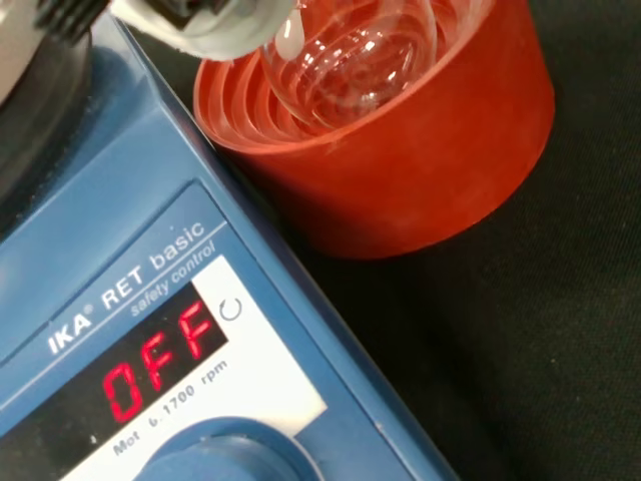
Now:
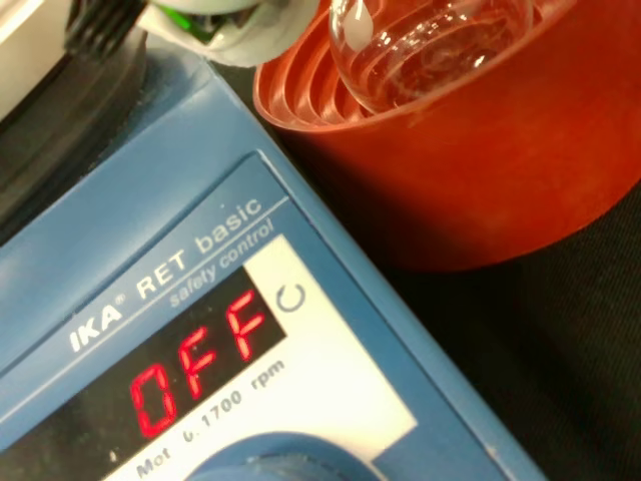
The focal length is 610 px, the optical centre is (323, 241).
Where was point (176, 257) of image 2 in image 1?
[134, 272]
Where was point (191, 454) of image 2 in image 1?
[156, 436]
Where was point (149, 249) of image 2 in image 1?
[111, 264]
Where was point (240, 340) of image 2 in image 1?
[191, 342]
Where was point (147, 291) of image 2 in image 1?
[111, 302]
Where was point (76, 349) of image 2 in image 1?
[55, 351]
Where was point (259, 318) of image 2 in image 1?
[206, 324]
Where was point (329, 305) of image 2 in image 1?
[260, 315]
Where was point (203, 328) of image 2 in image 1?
[161, 333]
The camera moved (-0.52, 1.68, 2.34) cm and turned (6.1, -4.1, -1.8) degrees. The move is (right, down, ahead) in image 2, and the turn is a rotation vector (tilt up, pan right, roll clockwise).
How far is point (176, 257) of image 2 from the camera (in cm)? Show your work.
In image 1: (134, 272)
Lens distortion: small
Corrected for the turn = (134, 272) rotated by (-6.1, 4.1, 1.8) degrees = (177, 331)
Shift in y = 331 - 257 = 74 px
Pixels from centre = 331 - 241 = 90 px
Depth = (focal length * move down - pixels from centre * move ahead) / shift = (610 * 1.68 - 90 * 2.34) / 74 = (1024.8 - 210.6) / 74 = 814.2 / 74 = 11.0 cm
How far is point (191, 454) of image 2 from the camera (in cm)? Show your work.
In image 1: (156, 436)
Lens distortion: small
Corrected for the turn = (156, 436) rotated by (-6.1, 4.1, 1.8) degrees = (189, 501)
Shift in y = 501 - 454 = 47 px
Pixels from centre = 501 - 241 = 260 px
Depth = (focal length * move down - pixels from centre * move ahead) / shift = (610 * 1.68 - 260 * 2.34) / 47 = (1024.8 - 608.4) / 47 = 416.4 / 47 = 8.9 cm
